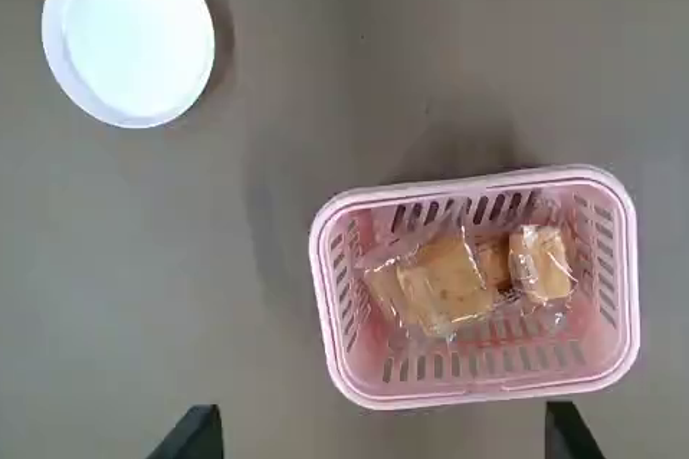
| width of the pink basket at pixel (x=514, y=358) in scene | 0.187 meters. |
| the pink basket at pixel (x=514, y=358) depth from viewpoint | 0.494 meters. |
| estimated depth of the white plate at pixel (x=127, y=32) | 0.589 meters. |
